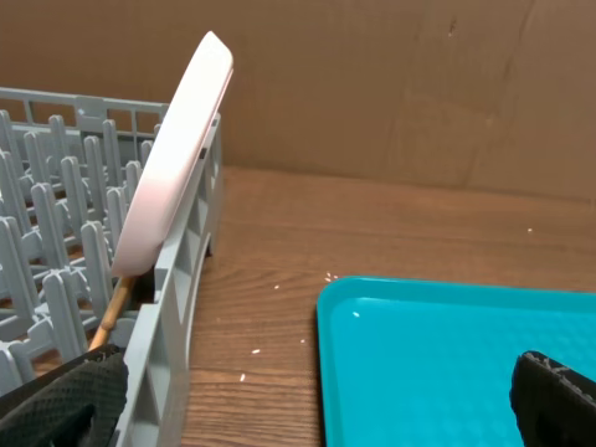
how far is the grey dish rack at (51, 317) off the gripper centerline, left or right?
154 mm left
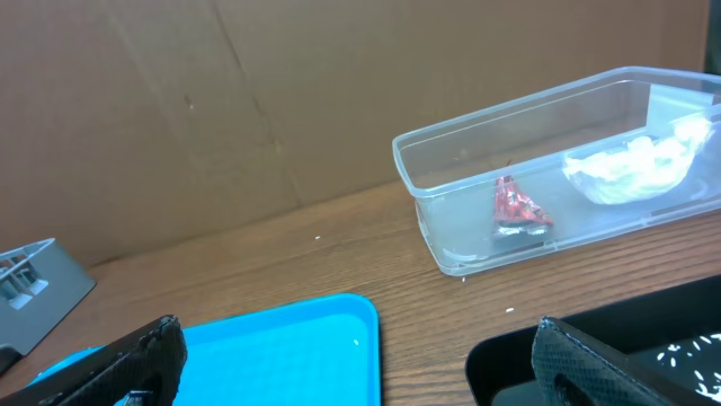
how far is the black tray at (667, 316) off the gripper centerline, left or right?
207 mm right
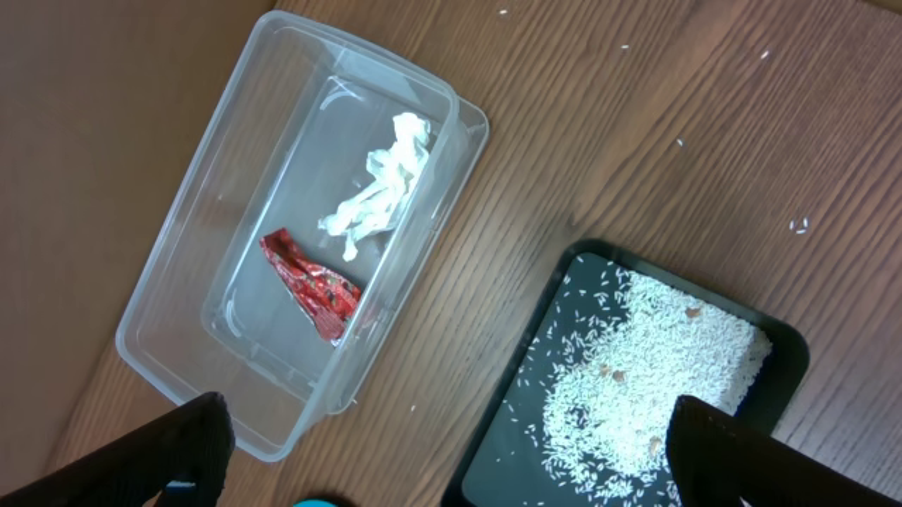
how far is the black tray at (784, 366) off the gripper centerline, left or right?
254 mm right
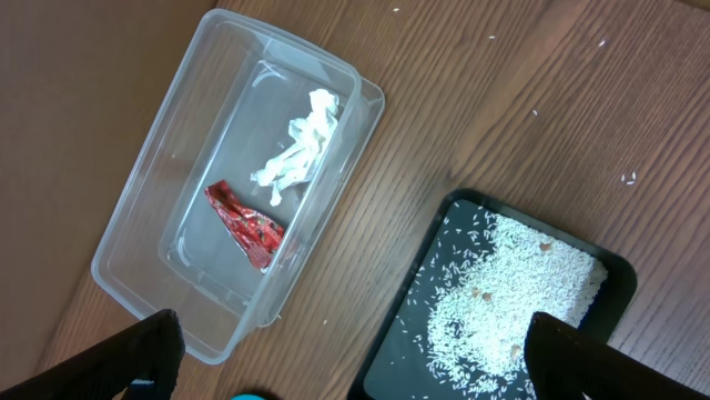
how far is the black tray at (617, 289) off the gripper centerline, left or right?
254 mm right
